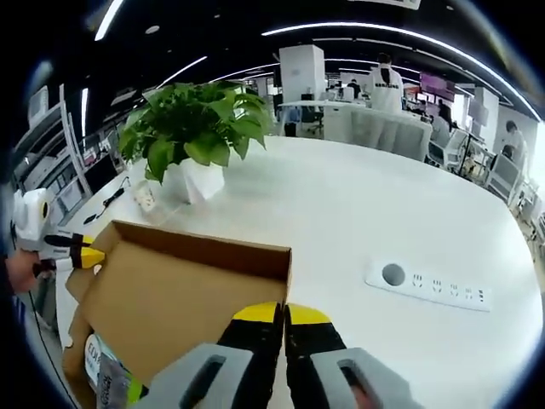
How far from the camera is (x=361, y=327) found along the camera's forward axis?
180 mm

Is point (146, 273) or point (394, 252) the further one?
point (394, 252)

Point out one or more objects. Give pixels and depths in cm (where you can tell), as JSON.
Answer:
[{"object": "shoe box", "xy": [81, 329]}, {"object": "white table", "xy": [358, 213], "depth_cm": 34.4}]

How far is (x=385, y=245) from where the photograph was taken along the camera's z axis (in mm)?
273

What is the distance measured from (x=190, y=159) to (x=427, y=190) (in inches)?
24.61

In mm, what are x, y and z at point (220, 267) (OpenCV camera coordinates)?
(-61, 48, 170)

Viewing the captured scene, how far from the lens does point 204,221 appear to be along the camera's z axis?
0.370m

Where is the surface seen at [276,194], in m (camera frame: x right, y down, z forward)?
(-0.011, -0.059, 0.419)

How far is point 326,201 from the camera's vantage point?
0.383m

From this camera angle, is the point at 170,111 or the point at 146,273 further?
the point at 170,111

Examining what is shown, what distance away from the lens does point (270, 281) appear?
15.4 cm

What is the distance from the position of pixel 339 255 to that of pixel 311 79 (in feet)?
17.202

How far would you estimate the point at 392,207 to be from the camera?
34.8 centimetres

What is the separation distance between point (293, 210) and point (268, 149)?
16.54 inches

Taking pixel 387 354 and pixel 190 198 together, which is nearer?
pixel 387 354

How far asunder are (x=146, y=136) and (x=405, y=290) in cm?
54.8

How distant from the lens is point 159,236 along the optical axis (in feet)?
0.601

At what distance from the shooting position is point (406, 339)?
0.150 meters
